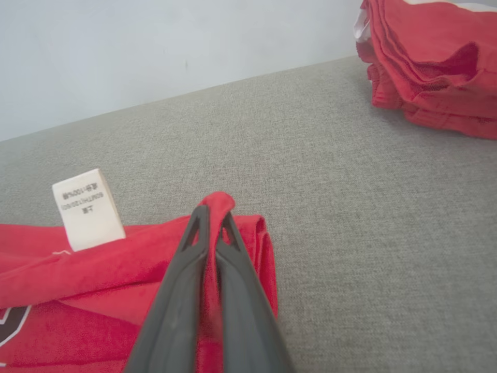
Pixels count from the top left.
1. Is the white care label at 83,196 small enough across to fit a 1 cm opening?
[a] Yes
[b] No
b
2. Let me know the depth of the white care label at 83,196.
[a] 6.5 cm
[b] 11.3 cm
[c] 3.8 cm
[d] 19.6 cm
b
